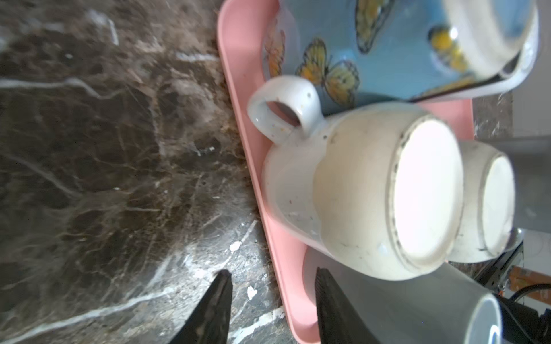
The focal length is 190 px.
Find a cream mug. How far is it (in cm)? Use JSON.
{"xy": [362, 177], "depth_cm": 8.1}
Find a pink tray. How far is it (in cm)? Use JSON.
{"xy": [245, 17], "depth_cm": 14.6}
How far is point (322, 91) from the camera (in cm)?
11.3
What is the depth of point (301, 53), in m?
0.11
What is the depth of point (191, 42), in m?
0.13
